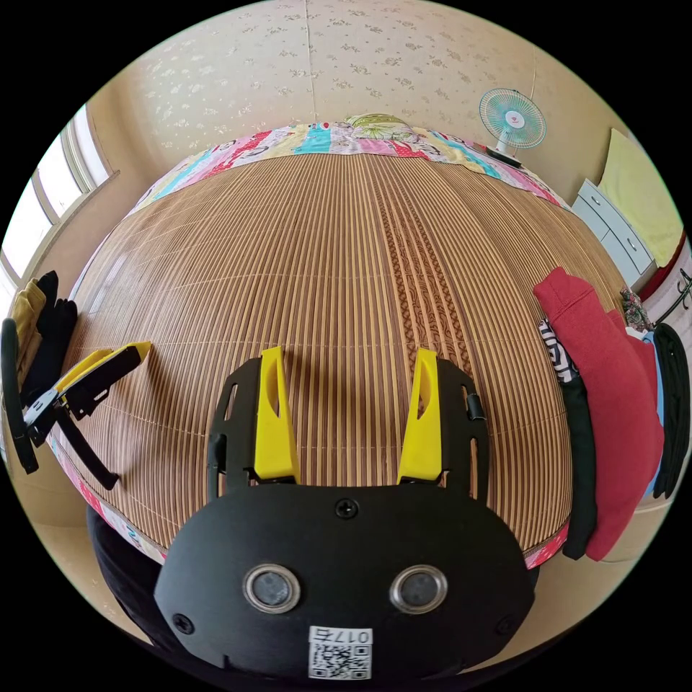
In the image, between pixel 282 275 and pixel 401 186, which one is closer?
pixel 282 275

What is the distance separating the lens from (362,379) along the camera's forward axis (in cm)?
15.8

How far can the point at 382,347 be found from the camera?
6.66 inches

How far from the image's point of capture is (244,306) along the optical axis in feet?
0.62

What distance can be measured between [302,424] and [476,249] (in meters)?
0.29

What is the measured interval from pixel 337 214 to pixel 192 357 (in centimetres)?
26.2

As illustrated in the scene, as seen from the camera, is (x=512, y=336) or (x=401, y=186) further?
(x=401, y=186)

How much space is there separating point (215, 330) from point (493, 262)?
340mm

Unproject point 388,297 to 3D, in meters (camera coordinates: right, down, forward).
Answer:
(0.041, -0.055, 0.189)

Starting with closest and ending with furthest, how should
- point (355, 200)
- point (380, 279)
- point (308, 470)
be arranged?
point (308, 470) < point (380, 279) < point (355, 200)

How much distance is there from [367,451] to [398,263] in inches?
7.47

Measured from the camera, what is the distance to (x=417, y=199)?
10.71 inches

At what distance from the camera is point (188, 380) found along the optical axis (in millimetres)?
159

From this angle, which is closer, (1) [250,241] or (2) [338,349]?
(2) [338,349]

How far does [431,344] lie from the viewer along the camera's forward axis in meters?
0.17

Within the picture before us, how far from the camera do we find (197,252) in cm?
23.6

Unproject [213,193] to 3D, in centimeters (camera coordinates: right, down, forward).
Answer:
(-31.5, -38.1, 32.8)

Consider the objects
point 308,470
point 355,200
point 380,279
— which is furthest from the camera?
point 355,200

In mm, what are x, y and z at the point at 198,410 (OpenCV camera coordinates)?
(-131, 50, 147)

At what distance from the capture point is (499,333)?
16.9 centimetres

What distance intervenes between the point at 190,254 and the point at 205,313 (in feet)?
0.48

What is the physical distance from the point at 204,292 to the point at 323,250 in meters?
0.15

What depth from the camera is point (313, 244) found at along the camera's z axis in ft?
0.73
